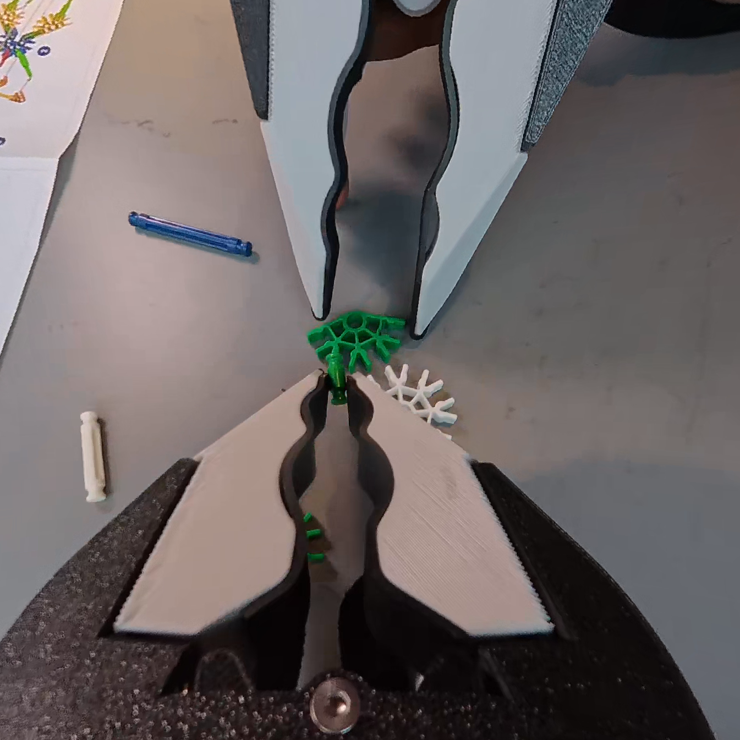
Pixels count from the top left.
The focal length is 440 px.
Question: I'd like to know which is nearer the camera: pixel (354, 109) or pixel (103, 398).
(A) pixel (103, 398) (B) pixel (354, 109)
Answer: A

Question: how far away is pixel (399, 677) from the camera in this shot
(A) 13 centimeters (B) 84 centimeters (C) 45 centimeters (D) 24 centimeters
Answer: A

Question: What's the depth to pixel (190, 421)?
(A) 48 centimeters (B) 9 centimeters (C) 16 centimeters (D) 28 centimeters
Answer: C

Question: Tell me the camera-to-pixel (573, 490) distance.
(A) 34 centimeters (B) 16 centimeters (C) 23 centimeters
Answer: B

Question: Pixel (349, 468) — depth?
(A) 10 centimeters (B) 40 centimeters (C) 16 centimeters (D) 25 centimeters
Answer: C

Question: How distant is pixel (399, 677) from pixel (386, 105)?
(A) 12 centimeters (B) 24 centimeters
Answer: B

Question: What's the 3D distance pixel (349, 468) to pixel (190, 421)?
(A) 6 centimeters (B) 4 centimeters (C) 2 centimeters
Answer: A

